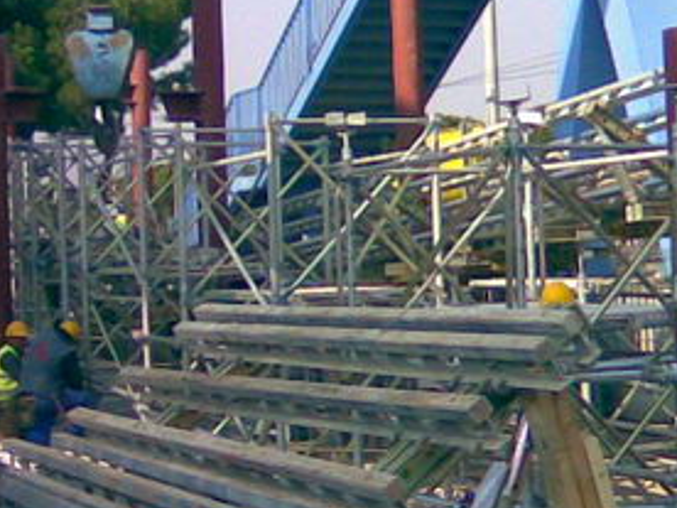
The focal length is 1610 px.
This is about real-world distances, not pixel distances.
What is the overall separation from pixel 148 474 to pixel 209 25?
46.0 feet

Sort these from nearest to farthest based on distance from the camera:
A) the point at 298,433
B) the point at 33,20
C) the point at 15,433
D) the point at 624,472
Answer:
the point at 624,472 → the point at 298,433 → the point at 15,433 → the point at 33,20

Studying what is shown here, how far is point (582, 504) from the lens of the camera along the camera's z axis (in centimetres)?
550

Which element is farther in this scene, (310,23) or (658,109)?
(310,23)

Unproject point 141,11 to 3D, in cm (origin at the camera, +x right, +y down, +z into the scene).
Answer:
(-506, -623, 4124)

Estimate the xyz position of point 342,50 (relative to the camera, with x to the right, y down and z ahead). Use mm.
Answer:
(49, -2723, 21474)

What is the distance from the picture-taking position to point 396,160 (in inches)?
528

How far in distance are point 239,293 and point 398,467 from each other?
994cm

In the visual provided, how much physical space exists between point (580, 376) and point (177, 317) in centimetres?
1116

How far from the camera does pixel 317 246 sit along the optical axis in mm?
17823

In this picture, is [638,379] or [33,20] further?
[33,20]

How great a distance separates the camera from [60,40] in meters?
38.1

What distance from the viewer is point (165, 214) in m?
20.2

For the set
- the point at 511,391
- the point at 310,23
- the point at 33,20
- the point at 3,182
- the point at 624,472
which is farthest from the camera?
the point at 33,20

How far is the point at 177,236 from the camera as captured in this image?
52.5ft

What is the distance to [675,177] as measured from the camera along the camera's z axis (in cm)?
896

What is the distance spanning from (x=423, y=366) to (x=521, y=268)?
4.20m

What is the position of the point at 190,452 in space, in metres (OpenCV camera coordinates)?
(-0.61, 0.81, 6.61)

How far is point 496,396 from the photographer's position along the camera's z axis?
5720mm

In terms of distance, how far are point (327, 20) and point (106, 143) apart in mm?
3563

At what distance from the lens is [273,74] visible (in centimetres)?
2326

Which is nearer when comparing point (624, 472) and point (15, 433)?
point (624, 472)

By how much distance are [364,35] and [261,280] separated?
17.3 feet
